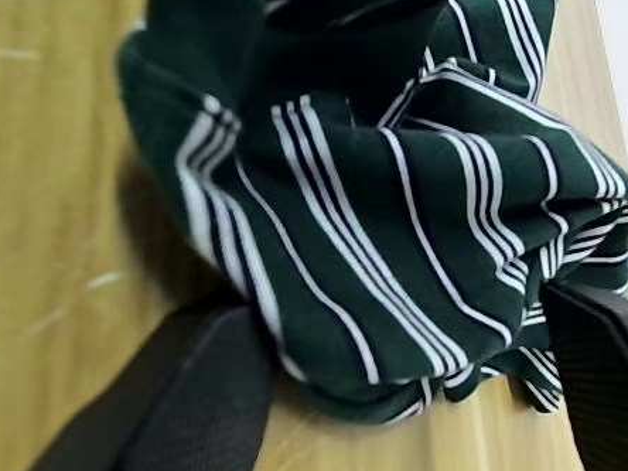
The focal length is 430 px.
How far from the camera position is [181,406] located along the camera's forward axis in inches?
2.49

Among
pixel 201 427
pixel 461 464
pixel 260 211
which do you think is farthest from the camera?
pixel 461 464

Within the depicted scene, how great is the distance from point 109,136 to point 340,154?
0.154ft

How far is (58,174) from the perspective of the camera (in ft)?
0.288

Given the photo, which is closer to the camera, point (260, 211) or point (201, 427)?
point (201, 427)

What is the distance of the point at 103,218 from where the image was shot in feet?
0.293

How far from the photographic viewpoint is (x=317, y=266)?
92mm

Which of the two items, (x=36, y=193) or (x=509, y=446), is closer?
(x=36, y=193)

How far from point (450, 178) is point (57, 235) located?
0.085 m

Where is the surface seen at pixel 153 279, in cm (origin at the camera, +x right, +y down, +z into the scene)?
(-3.2, 0.9, 9.1)

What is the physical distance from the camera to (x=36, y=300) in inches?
3.24

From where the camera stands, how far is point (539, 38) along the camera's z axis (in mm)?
174

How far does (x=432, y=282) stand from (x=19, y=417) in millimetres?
88

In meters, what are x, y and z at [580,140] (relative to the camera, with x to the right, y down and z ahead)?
(0.081, -0.029, 0.123)

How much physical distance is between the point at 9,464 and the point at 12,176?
5.0 centimetres

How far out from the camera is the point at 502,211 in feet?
0.380

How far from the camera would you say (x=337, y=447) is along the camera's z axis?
0.117 meters
